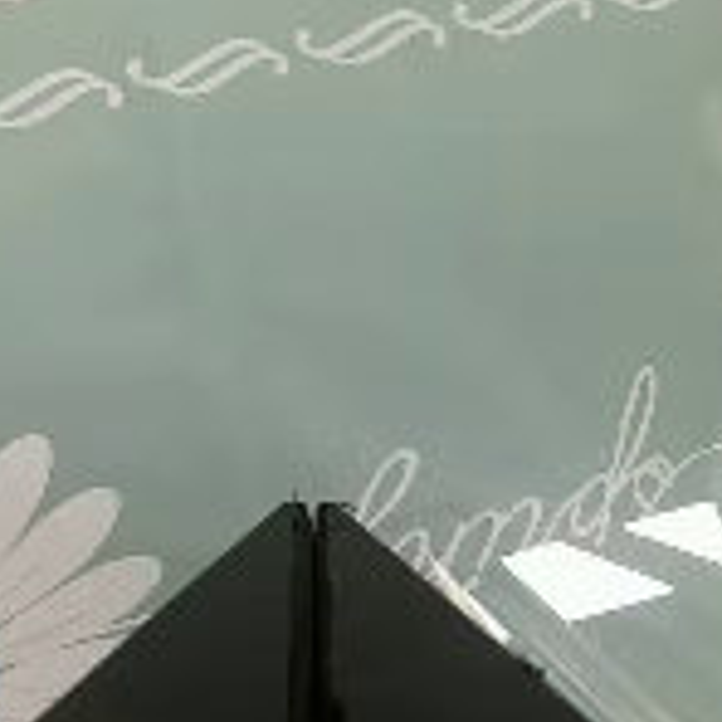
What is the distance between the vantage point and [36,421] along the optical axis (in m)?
0.243

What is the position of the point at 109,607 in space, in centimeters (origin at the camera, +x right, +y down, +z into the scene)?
(-5.6, 5.5, 25.9)

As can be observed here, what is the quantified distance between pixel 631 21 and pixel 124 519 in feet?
0.519

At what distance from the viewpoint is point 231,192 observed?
0.802 ft

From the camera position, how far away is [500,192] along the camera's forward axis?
0.870 ft

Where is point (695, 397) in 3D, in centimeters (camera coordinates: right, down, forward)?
(8.4, 0.9, 29.9)

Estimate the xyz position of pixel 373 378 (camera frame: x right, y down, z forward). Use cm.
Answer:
(0.3, 0.4, 26.7)

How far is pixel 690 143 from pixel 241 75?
0.360 feet

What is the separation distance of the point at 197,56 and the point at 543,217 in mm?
88

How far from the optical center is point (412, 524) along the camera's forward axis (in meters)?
0.280

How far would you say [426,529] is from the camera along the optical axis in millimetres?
282

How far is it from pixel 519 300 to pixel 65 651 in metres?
0.130

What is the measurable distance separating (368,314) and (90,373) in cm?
6.2

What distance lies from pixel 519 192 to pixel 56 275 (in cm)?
10.4

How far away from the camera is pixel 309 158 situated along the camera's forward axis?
0.248 m

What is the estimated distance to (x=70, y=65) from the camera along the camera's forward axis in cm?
22.7

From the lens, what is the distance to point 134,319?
0.244 metres

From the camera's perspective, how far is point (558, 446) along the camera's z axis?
0.289m
